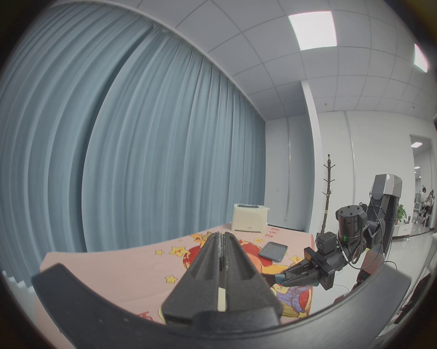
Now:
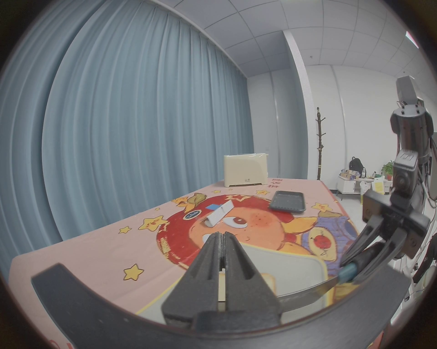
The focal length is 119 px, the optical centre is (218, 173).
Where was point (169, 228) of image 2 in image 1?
[190, 256]
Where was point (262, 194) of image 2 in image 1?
[257, 242]
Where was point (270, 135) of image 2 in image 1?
[282, 177]
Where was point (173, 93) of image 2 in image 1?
[200, 137]
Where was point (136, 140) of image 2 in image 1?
[165, 175]
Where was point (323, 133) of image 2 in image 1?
[332, 180]
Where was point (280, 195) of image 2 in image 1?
[271, 245]
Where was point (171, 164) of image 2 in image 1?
[189, 198]
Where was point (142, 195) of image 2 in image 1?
[160, 220]
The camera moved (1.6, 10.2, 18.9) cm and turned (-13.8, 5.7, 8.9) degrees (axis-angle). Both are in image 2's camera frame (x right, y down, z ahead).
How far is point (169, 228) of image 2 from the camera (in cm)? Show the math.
Match in image 1: (190, 256)
Lens distortion: too large to triangulate
Estimated depth ≈ 27.2 cm
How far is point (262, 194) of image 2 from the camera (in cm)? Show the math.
Match in image 1: (257, 242)
Lens distortion: too large to triangulate
Estimated depth ≈ 45.6 cm
